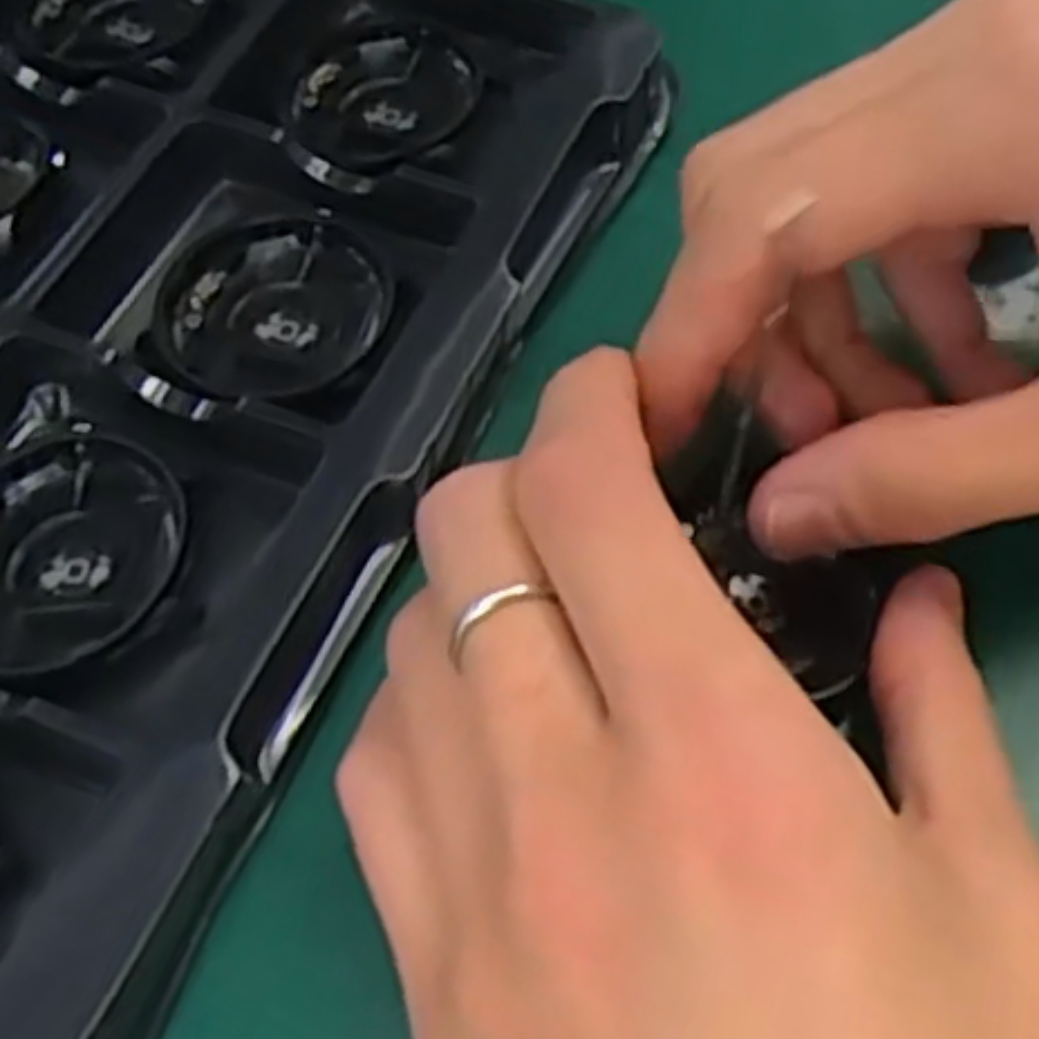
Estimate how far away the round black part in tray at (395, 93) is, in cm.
29.1
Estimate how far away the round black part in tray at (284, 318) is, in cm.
26.0
